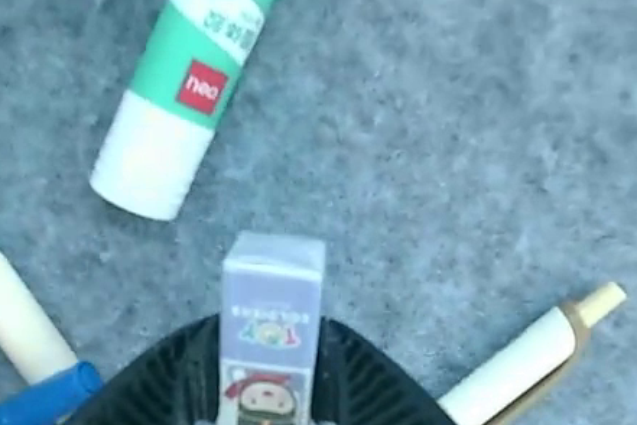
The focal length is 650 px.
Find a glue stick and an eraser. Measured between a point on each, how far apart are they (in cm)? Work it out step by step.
Glue stick: pixel (214, 55), depth ≈ 12.7 cm
Eraser: pixel (273, 301), depth ≈ 10.9 cm
Gap across the image ≈ 4.7 cm
Depth gap = 12.7 - 10.9 = 1.8 cm
Straight-line distance = sqrt(gap across the image^2 + depth gap^2) = sqrt(4.7^2 + 1.8^2) = 5.0 cm
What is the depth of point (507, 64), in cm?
14.4
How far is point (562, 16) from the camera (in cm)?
14.2
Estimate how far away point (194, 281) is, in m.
0.154
